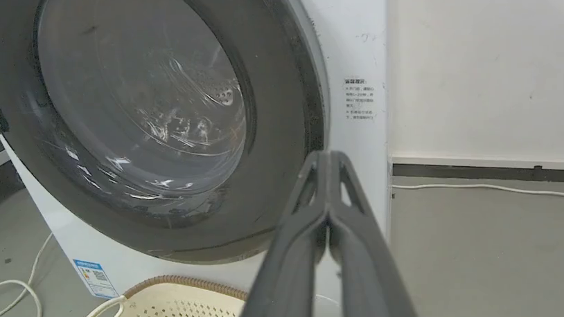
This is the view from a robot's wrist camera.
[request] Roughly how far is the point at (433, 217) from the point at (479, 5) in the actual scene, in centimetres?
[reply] Approx. 52.4 centimetres
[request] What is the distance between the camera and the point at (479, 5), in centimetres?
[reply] Approx. 71.3 centimetres
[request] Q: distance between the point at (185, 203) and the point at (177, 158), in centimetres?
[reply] Approx. 7.6 centimetres
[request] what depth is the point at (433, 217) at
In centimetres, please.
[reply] Approx. 84.4 centimetres
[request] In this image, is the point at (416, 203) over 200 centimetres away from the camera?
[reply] No
